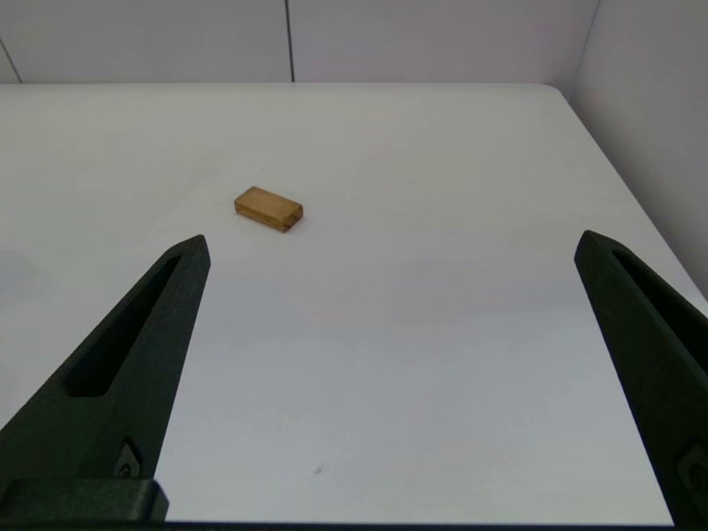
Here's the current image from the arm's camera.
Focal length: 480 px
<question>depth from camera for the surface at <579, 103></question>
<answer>665 mm.</answer>
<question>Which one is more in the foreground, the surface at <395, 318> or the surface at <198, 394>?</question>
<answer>The surface at <198, 394>.</answer>
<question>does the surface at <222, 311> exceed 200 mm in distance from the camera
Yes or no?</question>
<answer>Yes.</answer>
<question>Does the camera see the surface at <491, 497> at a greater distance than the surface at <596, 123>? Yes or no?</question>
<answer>No.</answer>
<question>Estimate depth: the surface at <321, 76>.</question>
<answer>676 mm.</answer>
